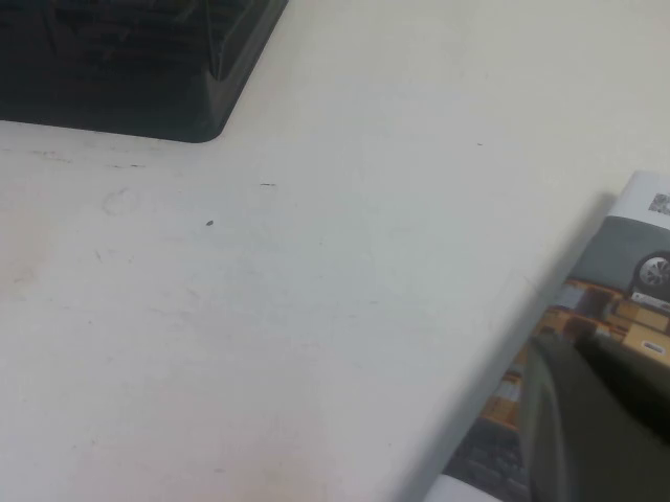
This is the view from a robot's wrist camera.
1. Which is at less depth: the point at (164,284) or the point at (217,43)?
The point at (164,284).
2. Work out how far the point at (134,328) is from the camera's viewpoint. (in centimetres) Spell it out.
Twenty-eight centimetres.
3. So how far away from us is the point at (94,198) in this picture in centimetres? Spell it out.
Thirty-five centimetres.
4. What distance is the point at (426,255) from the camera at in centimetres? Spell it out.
Thirty-two centimetres.
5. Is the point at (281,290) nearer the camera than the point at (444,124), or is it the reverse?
The point at (281,290).
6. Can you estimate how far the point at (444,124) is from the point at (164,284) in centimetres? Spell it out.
Twenty-two centimetres.
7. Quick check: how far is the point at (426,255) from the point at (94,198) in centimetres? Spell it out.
Eighteen centimetres.
